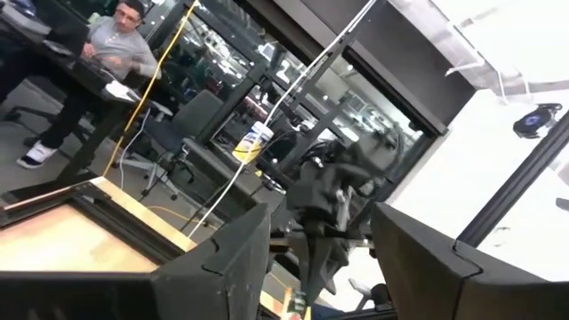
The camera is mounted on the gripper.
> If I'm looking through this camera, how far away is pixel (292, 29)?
Around 118.5 in.
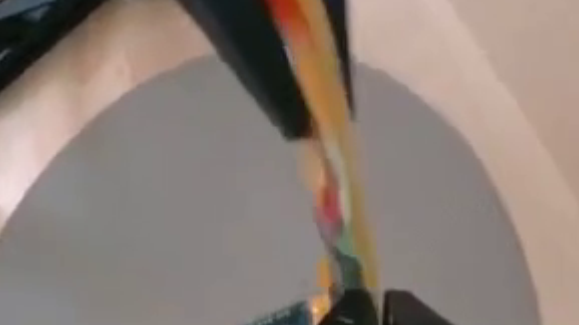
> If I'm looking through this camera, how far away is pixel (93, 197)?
Around 16.5 in.
